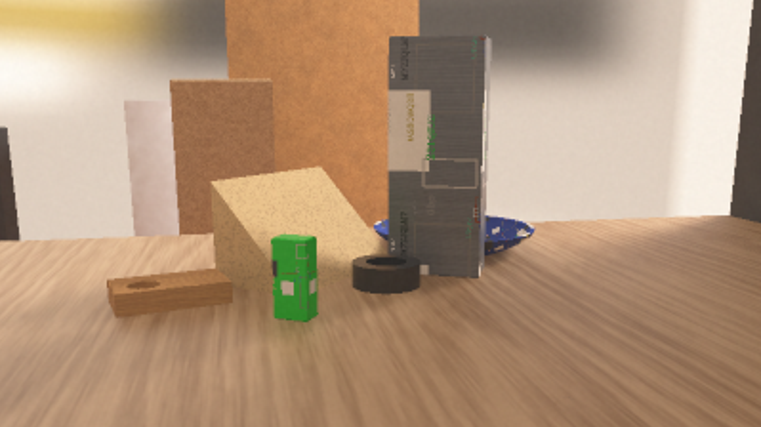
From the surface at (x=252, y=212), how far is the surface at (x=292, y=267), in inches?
Around 4.4 inches.
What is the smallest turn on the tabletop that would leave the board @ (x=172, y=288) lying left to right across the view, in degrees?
Around 26 degrees.
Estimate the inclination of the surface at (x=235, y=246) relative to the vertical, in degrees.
Around 0 degrees.
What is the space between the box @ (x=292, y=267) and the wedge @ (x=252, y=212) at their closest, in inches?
Around 1.4 inches.
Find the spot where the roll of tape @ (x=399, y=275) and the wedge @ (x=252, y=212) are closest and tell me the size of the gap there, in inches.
Around 0.4 inches.
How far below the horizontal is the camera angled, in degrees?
Around 9 degrees.
